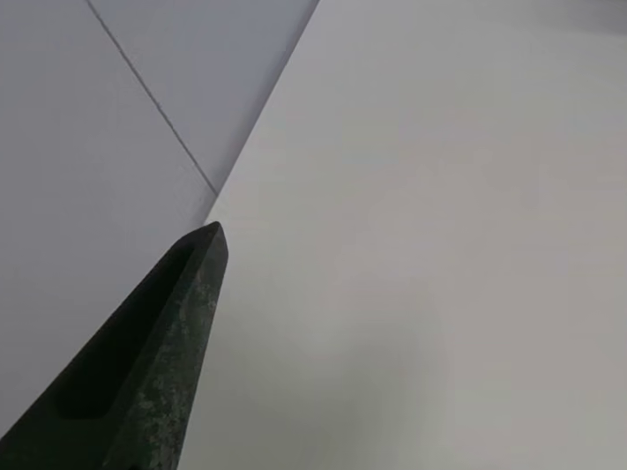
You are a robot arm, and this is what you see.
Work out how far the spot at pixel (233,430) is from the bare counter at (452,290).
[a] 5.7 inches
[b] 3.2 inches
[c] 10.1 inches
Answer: a
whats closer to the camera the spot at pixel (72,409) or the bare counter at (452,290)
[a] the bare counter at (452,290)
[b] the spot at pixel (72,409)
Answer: b
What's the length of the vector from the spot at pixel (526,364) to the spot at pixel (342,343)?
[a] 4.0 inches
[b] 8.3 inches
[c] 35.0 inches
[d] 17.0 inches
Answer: a
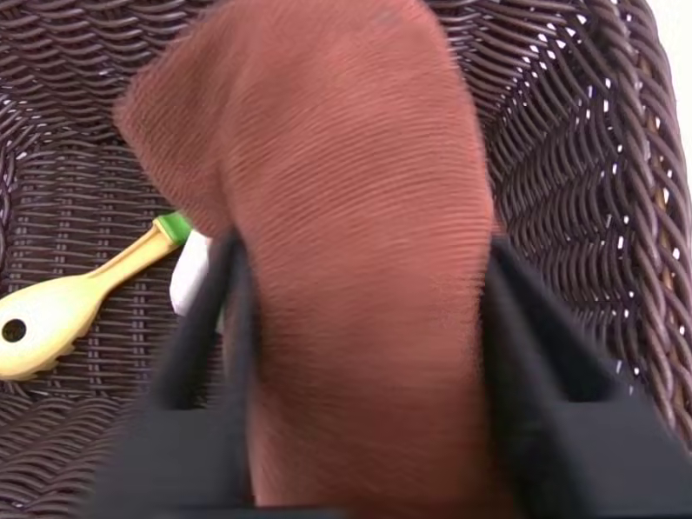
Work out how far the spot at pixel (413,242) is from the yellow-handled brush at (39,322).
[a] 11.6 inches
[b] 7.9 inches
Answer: b
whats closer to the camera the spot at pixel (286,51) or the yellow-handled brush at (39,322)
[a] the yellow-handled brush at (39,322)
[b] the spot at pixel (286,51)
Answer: b
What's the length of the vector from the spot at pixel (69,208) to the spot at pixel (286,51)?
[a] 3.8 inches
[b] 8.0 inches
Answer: b
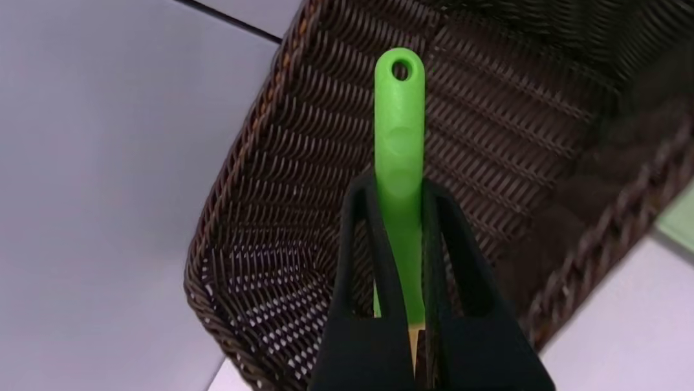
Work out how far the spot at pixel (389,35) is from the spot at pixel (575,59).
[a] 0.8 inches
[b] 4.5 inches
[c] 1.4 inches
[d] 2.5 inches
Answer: b
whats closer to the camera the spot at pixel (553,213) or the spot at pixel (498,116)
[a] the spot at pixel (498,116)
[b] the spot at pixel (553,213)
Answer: b
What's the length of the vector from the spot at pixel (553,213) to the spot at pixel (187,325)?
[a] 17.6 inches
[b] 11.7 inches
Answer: b
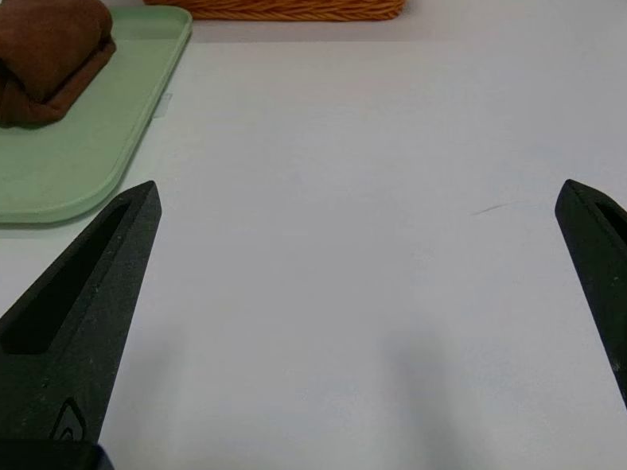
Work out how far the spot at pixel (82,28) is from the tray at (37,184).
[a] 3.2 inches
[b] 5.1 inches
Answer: b
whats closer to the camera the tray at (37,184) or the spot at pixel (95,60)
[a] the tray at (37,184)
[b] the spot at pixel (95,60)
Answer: a
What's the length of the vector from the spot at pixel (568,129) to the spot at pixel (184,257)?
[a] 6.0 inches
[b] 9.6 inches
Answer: b
